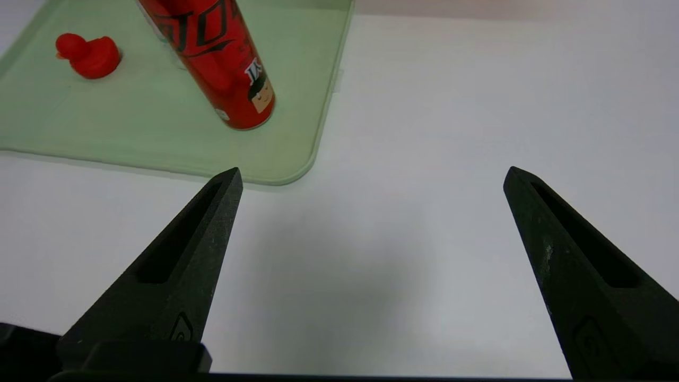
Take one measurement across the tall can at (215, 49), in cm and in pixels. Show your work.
Physical size: about 5.3 cm
Opposite edges: (188, 70), (246, 27)
Size in the image = sqrt((246 - 188)^2 + (70 - 27)^2) = 72 px
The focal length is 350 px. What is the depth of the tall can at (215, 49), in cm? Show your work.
Distance from the camera = focal length * physical size / size in the image = 350 * 5.3 / 72 = 25.8 cm
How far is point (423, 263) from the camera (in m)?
0.26
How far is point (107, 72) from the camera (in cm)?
36.5
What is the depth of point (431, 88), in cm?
32.4
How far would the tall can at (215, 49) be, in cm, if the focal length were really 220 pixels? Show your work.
Distance from the camera = focal length * physical size / size in the image = 220 * 5.3 / 72 = 16.2 cm
